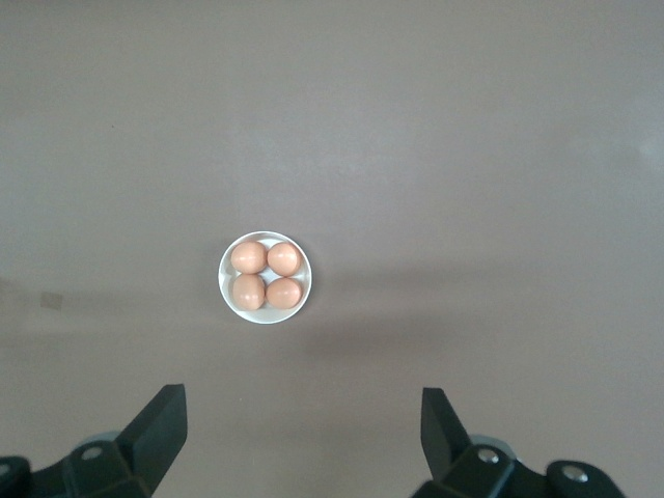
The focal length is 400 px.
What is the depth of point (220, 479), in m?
0.583
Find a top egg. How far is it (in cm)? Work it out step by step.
Location: (250, 254)
Edges: (230, 257), (266, 257)
Apparent size = 266 - 230 = 36 px
Real size: about 4.4 cm
Distance = focal length * real size / apparent size = 400 * 4.4 / 36 = 48.9 cm
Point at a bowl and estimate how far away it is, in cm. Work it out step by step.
Location: (266, 315)
Edges: (264, 231), (264, 324)
Apparent size = 324 - 231 = 93 px
Real size: about 11.9 cm
Distance = focal length * real size / apparent size = 400 * 11.9 / 93 = 51.2 cm
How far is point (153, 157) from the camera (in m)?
0.541
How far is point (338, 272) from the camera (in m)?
0.550
